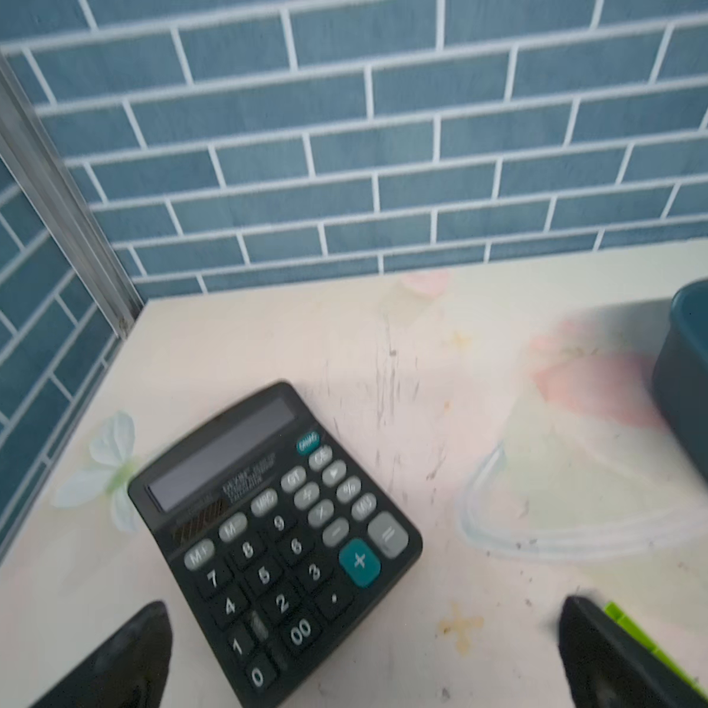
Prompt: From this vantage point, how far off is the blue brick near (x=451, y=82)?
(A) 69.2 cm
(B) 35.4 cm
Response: (B)

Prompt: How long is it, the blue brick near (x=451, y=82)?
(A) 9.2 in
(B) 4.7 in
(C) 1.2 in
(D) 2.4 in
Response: (B)

